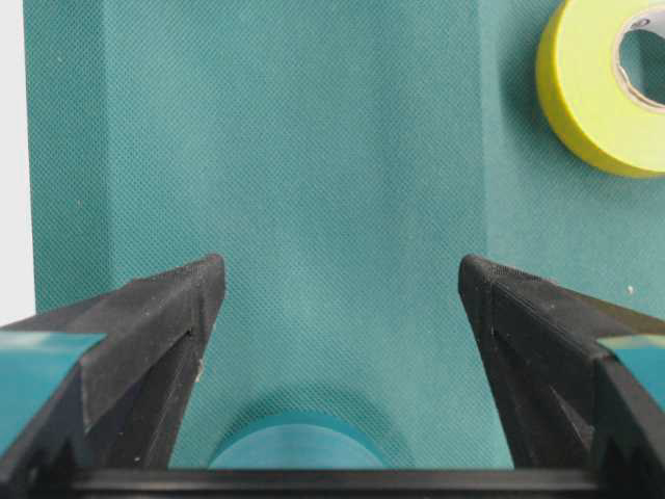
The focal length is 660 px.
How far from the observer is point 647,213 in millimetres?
231

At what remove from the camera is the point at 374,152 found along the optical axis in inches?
9.02

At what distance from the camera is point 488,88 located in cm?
23.1

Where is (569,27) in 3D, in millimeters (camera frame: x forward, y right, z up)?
(214, 81, 71)

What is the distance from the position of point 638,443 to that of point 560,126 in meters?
0.16

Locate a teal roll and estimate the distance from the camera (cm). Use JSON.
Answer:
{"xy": [295, 442], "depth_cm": 22.4}

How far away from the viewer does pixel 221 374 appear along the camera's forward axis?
226mm

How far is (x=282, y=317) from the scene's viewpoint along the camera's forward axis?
0.23 m

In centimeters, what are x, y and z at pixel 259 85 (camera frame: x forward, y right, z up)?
(22.9, -2.1, 5.5)

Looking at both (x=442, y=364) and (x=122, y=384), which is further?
(x=442, y=364)

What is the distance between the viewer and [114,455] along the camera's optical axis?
125mm

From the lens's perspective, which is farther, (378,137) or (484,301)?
(378,137)

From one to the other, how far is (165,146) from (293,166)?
0.146ft

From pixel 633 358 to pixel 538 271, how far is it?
0.464 feet

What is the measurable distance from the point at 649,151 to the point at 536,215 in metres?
0.04

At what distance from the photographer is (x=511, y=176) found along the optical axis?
0.755 ft

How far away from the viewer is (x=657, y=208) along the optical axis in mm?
231
